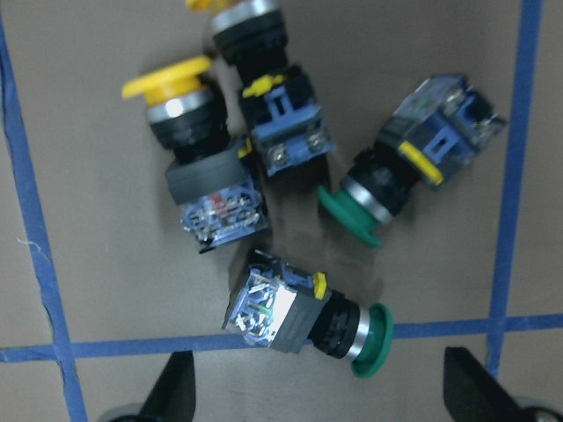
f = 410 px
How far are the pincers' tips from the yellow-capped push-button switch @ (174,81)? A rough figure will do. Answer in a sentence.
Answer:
The yellow-capped push-button switch @ (174,81) lies roughly 13 cm from the fingertips.
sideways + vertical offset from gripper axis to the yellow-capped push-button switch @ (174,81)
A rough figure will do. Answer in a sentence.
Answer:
It's 6 cm left and 11 cm up in the gripper's frame.
